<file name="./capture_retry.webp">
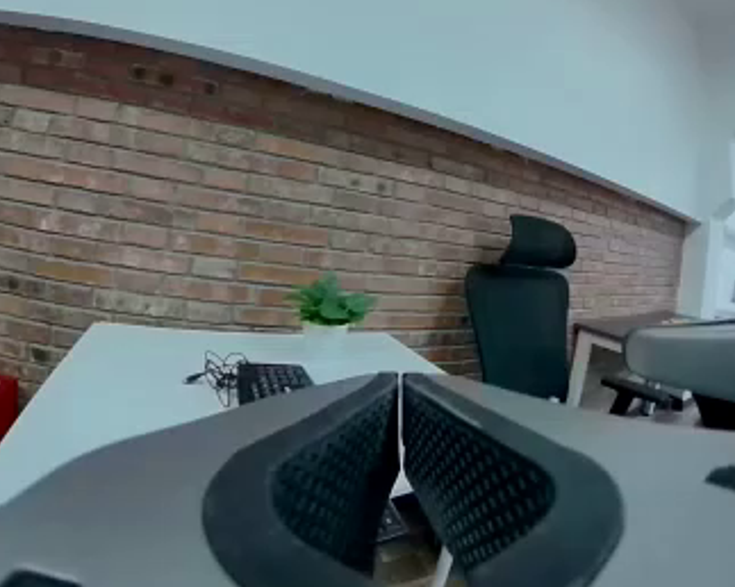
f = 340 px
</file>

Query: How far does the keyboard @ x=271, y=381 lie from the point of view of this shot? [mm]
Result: 641
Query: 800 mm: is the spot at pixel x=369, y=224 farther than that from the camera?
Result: Yes
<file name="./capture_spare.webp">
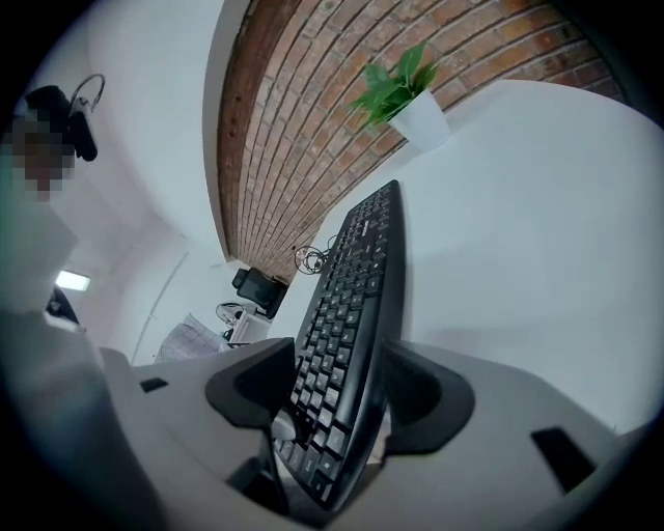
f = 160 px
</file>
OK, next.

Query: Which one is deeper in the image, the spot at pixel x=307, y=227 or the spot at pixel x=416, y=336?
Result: spot at pixel x=307, y=227
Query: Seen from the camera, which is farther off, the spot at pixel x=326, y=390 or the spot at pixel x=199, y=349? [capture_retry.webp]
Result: spot at pixel x=199, y=349
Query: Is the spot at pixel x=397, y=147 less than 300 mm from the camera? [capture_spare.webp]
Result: No
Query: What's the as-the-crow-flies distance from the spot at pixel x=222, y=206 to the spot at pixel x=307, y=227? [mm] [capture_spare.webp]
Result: 864
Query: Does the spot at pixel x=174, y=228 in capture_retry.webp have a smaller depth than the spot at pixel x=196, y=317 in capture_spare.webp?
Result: Yes
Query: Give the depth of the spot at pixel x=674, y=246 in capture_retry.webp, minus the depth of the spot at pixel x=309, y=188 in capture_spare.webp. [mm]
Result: 1261
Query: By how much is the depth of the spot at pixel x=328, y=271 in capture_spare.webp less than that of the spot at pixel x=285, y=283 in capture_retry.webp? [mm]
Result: 751
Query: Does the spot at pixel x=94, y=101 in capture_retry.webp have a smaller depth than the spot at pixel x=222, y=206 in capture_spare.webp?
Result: Yes
